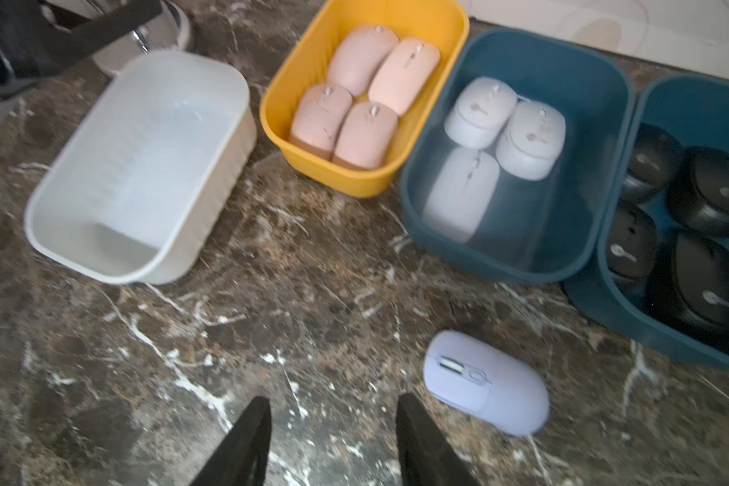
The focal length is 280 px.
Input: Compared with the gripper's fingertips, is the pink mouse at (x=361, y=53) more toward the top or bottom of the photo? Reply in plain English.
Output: The pink mouse at (x=361, y=53) is closer to the top edge than the gripper's fingertips.
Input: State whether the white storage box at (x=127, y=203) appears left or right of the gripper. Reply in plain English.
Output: Pretty sure it's left.
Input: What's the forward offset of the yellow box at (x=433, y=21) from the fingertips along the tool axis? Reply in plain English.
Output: I'd say 358 mm.
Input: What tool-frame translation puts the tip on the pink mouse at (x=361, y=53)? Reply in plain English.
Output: Should be 32 mm to the right, 136 mm up and 353 mm forward.
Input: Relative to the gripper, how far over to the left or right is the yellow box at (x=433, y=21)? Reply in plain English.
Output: Close to 119 mm to the right.
